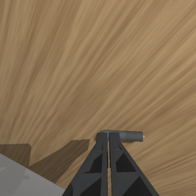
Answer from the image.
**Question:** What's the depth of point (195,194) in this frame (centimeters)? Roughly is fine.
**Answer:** 19 cm.

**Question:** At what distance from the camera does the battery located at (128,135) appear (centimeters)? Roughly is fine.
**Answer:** 15 cm.

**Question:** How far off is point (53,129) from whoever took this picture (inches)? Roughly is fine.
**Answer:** 8 in.

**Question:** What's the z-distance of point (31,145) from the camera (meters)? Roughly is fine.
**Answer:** 0.23 m.

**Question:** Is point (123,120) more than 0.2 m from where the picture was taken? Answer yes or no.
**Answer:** No.

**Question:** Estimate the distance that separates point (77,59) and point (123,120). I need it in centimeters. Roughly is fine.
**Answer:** 8 cm.

